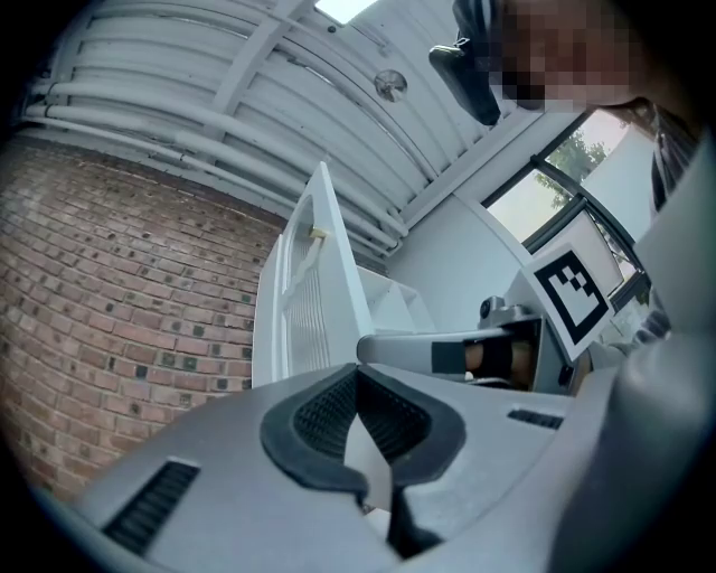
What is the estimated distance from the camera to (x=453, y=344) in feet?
0.284

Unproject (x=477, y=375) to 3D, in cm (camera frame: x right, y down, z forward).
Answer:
(7.4, 5.6, 8.3)

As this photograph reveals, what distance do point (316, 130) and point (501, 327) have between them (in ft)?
5.168

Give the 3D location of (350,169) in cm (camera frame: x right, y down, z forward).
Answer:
(-5.4, -103.0, 133.4)

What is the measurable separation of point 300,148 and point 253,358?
146.6cm

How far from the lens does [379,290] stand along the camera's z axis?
103.2 cm

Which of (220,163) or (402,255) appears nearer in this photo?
(220,163)

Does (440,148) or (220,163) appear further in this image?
(440,148)

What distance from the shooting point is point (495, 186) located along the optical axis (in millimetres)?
1344

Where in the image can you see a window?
[559, 169]

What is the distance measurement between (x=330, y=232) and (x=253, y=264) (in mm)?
751

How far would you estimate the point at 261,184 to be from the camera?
0.932m

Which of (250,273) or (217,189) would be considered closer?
(250,273)

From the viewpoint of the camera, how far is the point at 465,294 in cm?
122.1

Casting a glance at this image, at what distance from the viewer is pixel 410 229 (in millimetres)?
1826

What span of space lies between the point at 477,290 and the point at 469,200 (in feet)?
2.873

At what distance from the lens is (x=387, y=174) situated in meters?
1.435

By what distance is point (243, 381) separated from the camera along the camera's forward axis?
486 mm
